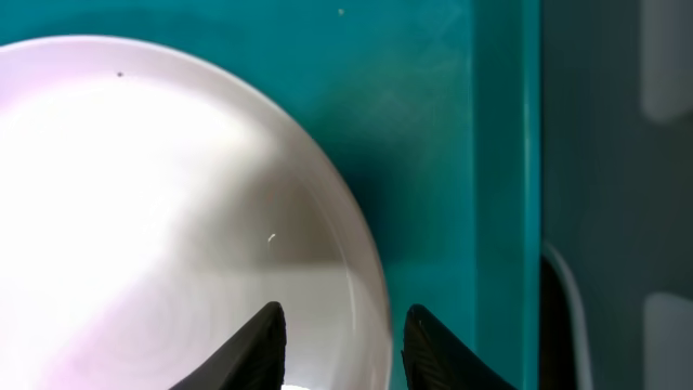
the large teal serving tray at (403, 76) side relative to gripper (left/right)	right
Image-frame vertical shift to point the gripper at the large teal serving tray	up
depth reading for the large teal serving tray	12.5 cm
